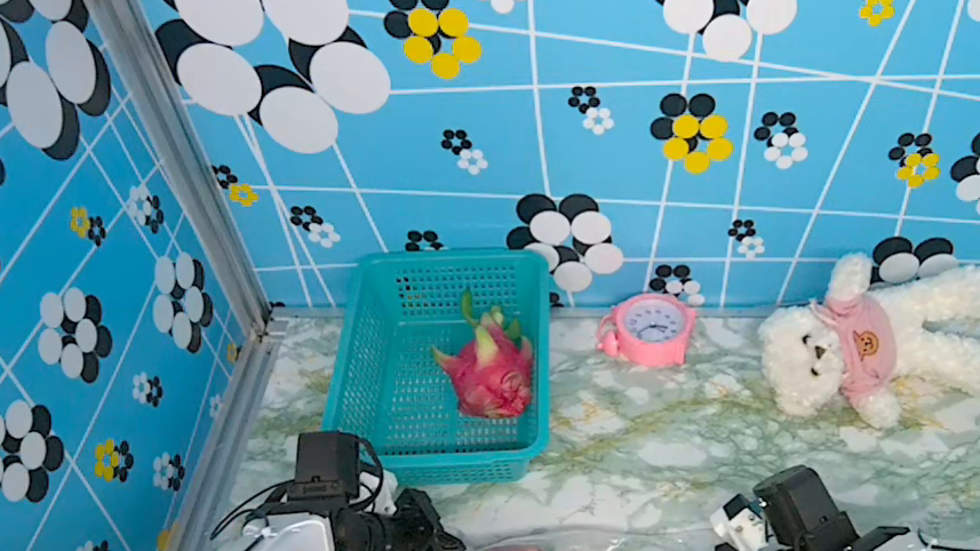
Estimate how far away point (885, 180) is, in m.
1.087
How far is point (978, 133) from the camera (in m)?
1.050
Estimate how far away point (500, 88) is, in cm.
99.9
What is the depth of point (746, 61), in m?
0.973
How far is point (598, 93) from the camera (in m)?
1.015
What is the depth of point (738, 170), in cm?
109.7
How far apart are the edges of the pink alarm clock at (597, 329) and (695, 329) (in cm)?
13.8
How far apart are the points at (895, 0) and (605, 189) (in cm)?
40.3
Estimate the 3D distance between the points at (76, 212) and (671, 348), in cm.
70.9
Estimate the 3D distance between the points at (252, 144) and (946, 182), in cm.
89.0
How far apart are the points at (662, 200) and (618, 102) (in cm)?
16.3
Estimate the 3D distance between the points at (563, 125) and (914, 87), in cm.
42.2
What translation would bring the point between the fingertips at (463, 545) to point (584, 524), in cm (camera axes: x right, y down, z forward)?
13.1, -1.0, 8.8
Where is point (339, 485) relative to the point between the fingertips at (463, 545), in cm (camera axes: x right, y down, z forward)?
-8.0, -8.7, -17.9
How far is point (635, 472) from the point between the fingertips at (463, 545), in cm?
24.3
